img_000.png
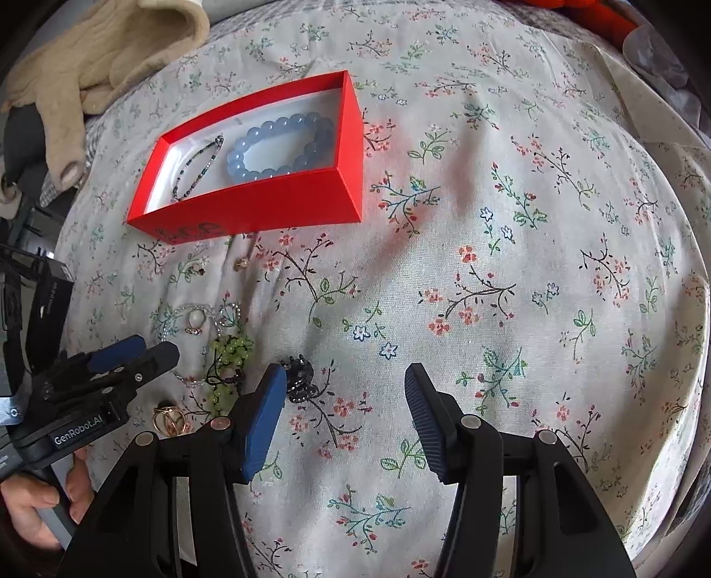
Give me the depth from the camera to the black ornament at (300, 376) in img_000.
The distance between the camera and the black ornament at (300, 376) in img_000 comes out to 14.4cm.

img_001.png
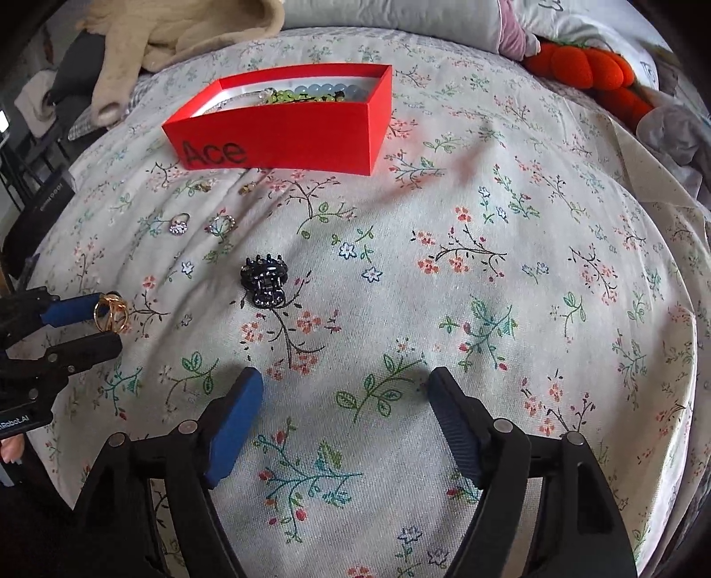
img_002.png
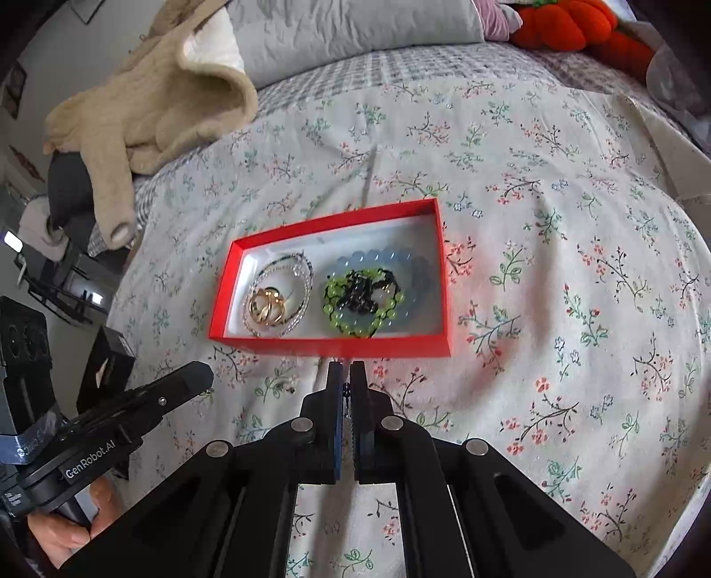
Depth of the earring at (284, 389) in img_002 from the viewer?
Seen from the camera, the earring at (284, 389) in img_002 lies at a depth of 21.7cm.

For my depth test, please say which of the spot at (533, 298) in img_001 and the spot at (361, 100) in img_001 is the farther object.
Comparing how far the spot at (533, 298) in img_001 and the spot at (361, 100) in img_001 are from the camera, the farther is the spot at (361, 100) in img_001.

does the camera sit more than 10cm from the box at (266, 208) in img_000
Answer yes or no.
yes

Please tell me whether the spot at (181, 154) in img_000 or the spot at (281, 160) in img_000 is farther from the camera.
Ranking the spot at (181, 154) in img_000 and the spot at (281, 160) in img_000 by depth, the farther comes out as the spot at (181, 154) in img_000.

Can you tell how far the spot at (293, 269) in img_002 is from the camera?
As far as I can tell, the spot at (293, 269) in img_002 is 21.6cm from the camera.

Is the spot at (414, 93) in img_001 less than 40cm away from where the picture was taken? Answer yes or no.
yes

